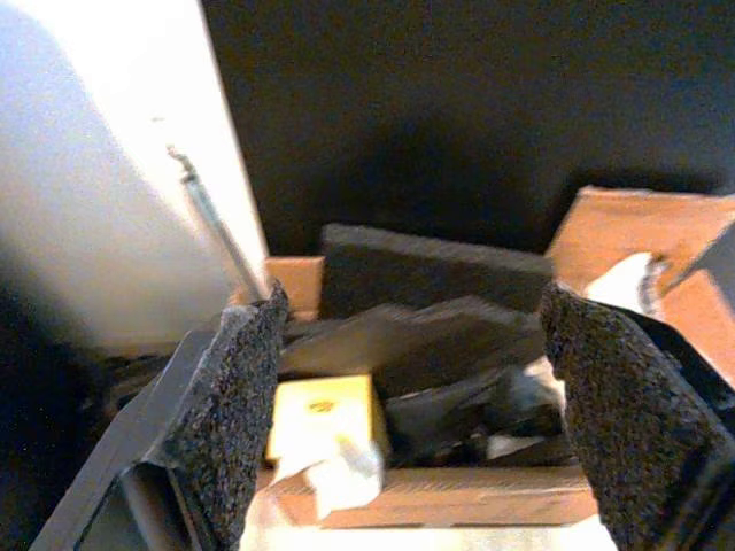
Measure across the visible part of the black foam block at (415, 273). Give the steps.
True size ≈ 22.3 cm
Endpoints: (324, 270), (549, 278)
Apparent size = sqrt((549 - 324)^2 + (278 - 270)^2) = 225 px
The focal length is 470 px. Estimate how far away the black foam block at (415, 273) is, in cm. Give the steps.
Depth = focal length * true size / apparent size = 470 * 22.3 / 225 = 46.6 cm
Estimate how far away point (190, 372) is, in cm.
7.3
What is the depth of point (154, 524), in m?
0.063
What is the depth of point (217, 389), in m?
0.071
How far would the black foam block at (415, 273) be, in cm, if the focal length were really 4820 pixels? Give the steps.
Depth = focal length * true size / apparent size = 4820 * 22.3 / 225 = 477.7 cm
